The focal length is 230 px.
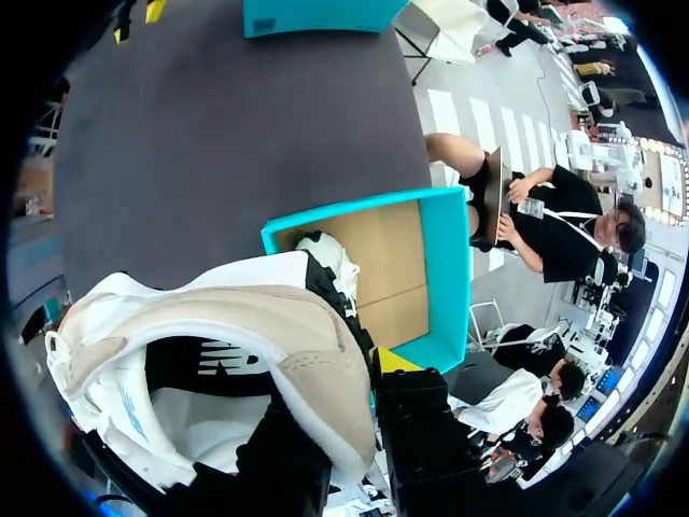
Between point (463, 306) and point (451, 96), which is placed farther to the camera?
point (451, 96)

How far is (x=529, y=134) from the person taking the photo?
1533mm

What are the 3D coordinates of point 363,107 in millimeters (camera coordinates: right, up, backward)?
(6, 303, -359)

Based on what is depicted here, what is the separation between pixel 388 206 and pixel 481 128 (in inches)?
62.21

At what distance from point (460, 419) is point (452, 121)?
1816 millimetres

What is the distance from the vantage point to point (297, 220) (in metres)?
0.250

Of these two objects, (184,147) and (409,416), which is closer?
(409,416)

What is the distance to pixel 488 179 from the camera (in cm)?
66.3

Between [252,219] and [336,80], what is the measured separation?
1.016ft

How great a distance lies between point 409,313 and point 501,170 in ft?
1.578

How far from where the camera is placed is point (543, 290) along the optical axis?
234.5cm

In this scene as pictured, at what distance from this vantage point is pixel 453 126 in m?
1.257

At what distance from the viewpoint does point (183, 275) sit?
32.8cm

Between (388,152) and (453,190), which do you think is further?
(388,152)

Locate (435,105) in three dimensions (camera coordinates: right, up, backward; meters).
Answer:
(0.499, 1.062, -1.171)

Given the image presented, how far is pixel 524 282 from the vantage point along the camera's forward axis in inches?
81.11

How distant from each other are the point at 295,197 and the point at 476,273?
5.580 ft

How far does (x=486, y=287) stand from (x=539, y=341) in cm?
77.6

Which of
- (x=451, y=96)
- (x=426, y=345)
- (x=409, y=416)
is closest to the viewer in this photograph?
(x=409, y=416)

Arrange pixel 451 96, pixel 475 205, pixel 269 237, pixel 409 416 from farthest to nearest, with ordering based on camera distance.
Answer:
1. pixel 451 96
2. pixel 475 205
3. pixel 269 237
4. pixel 409 416

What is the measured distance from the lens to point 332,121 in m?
0.350

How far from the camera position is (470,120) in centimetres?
128.5

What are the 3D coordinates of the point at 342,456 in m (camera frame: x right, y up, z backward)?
(-0.006, -0.061, -0.053)
